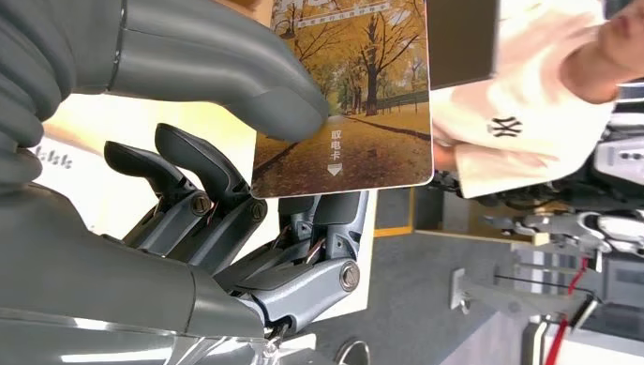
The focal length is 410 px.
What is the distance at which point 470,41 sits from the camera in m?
0.32

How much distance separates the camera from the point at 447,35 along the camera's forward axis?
0.34 metres

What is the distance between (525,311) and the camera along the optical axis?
3.12 metres

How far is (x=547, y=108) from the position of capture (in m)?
0.85

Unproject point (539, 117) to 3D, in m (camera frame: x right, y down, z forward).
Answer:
(0.463, -0.138, 0.860)

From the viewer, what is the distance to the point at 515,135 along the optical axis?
891 mm

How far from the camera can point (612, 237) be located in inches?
65.07

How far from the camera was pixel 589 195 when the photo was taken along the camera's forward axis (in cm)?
179.1

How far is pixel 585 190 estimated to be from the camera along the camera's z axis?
1806 millimetres

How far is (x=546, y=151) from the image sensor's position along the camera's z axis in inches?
34.37
